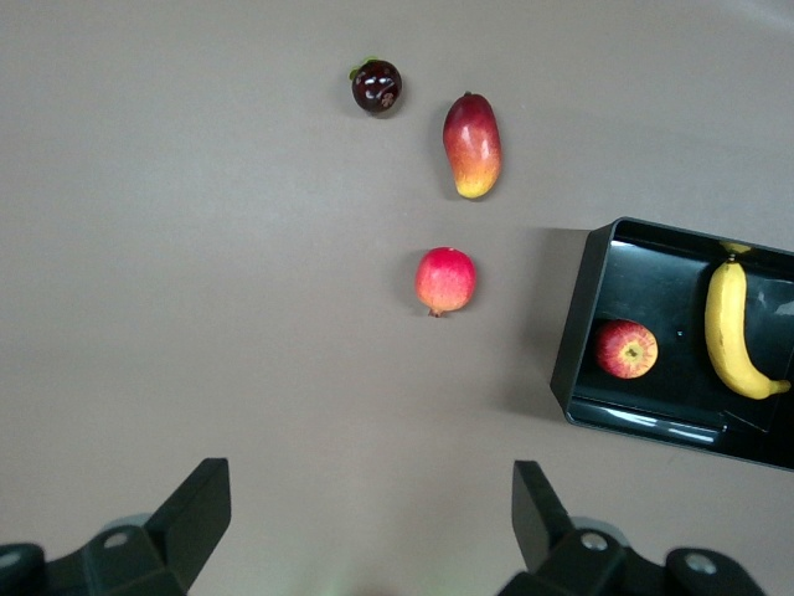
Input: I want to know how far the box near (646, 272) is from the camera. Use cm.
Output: About 63.0 cm.
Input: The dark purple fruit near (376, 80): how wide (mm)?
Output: About 59 mm.
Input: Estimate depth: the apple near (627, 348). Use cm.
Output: About 57.6 cm.
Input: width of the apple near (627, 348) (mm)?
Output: About 72 mm.
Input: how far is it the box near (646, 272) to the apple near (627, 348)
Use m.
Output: About 0.121 m.
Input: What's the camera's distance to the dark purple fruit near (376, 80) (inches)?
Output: About 22.4 in.
